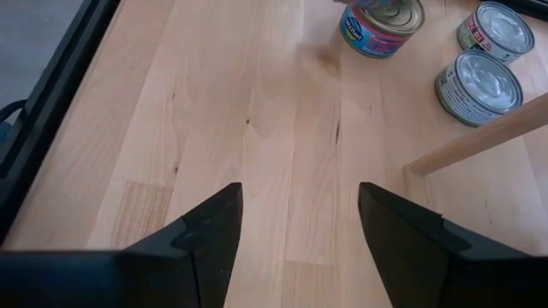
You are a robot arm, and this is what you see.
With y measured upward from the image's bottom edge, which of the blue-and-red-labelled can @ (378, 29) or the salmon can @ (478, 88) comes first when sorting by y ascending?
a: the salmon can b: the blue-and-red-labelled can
a
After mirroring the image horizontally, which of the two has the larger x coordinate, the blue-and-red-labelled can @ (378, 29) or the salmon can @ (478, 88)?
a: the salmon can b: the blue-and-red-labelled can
b
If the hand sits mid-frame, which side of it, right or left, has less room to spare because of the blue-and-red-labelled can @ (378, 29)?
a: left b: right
b
